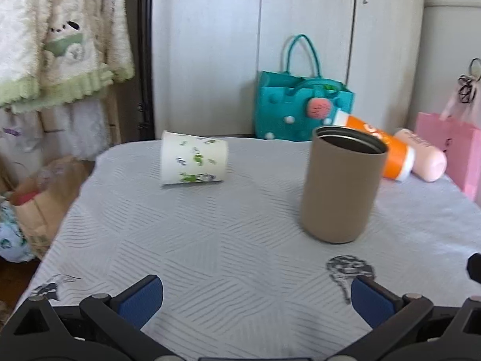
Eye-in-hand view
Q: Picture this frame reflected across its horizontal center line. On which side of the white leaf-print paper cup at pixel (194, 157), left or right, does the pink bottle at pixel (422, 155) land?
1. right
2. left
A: 1.
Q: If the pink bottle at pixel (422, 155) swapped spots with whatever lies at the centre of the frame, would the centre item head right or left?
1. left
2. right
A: 2.
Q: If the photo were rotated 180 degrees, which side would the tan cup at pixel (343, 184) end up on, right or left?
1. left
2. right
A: 1.
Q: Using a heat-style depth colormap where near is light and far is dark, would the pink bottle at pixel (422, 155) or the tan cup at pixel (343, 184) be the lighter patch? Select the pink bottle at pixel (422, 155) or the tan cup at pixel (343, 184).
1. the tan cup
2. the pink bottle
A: 1.
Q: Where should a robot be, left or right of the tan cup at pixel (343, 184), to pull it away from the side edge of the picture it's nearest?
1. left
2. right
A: 1.
